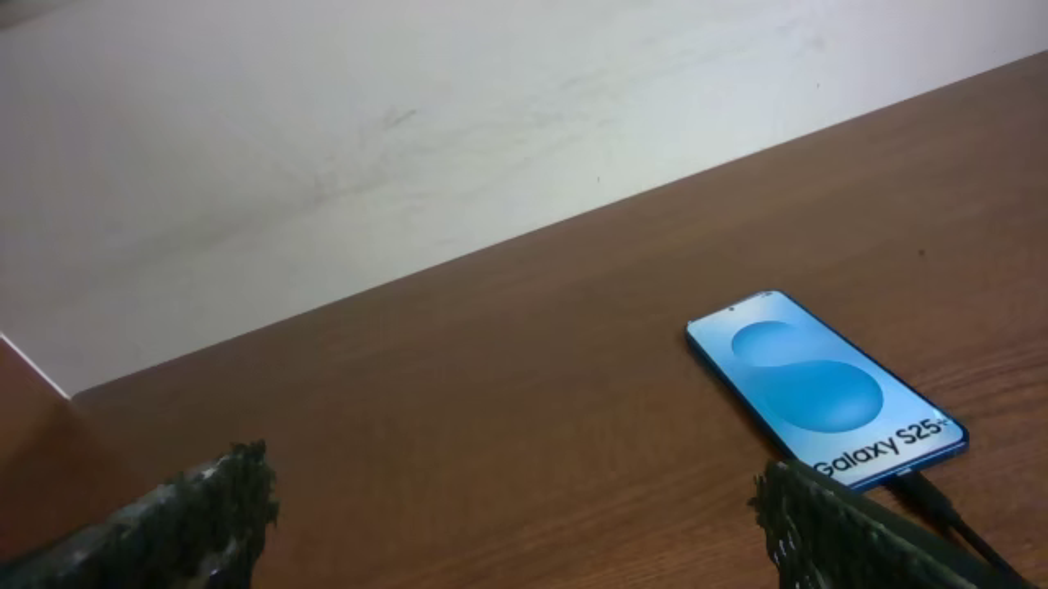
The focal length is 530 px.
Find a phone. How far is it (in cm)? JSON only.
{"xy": [849, 419], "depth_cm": 27.7}
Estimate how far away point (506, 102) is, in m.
0.565
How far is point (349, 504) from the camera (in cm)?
35.5
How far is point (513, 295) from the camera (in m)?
0.524
